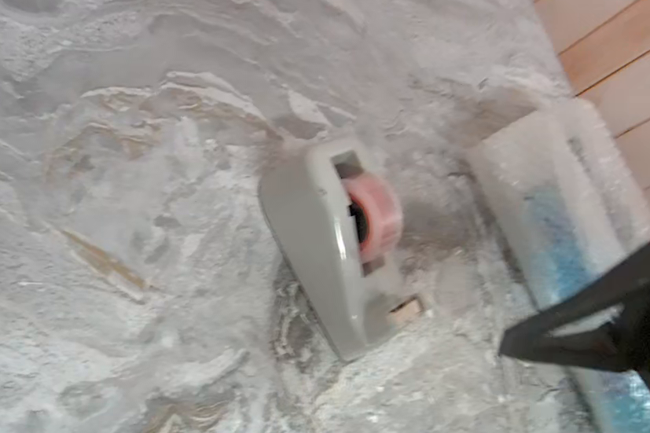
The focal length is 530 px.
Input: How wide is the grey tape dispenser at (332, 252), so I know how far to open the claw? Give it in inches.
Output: approximately 3 inches
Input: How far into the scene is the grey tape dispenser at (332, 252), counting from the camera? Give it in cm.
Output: approximately 30 centimetres
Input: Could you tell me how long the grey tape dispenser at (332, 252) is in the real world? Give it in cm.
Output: approximately 11 centimetres
